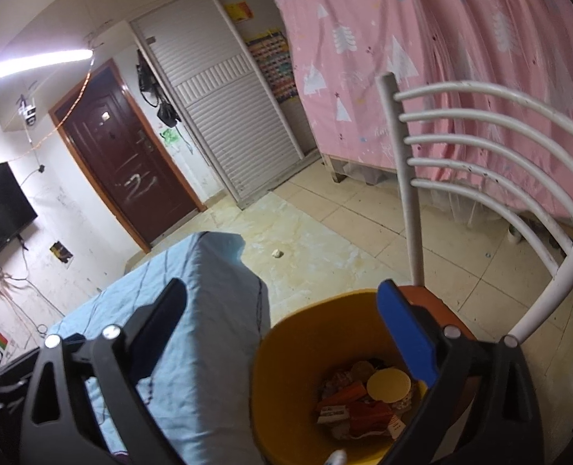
For the log: distance between pixel (293, 293) and pixel (100, 244)? Measure in metres. -> I'd say 2.21 metres.
Please report the distance between the lens and pixel (293, 293). Measure in metres. -> Somewhere near 1.20 metres.
Measure the straight-line distance from pixel (199, 317) to pixel (427, 266). Measure in metres. -> 1.02 metres
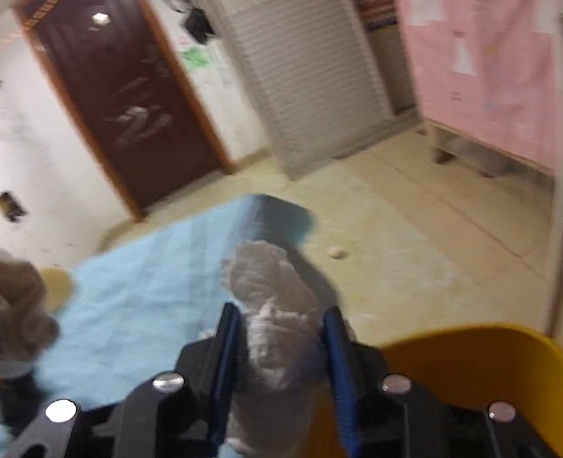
For the log: distance between pixel (51, 201) and pixel (229, 121)? Measure in metres. -> I'd say 1.41 metres.
Please report the distance between the lens and pixel (372, 132). Measure in metres. -> Somewhere near 2.12 metres.
Measure the straight-line distance from pixel (40, 81) to pixel (390, 244). Measure in metres. -> 2.55 metres
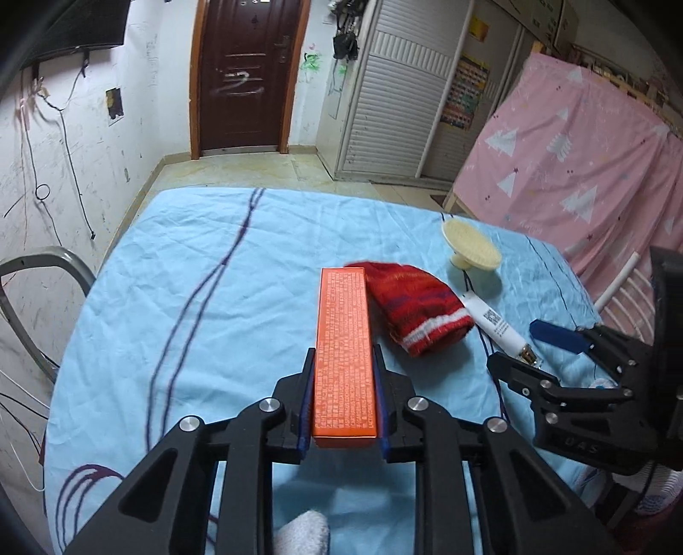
For the log: distance between pixel (552, 180) and pixel (440, 122)? Measure in metres. -> I'd say 1.16 metres.
Please report the distance between the lens and pixel (476, 334). Measure in metres. -> Somewhere near 0.18 metres.
Measure the straight-line distance from pixel (395, 195) to pixel (446, 276). Measure in metres. -> 1.93 metres
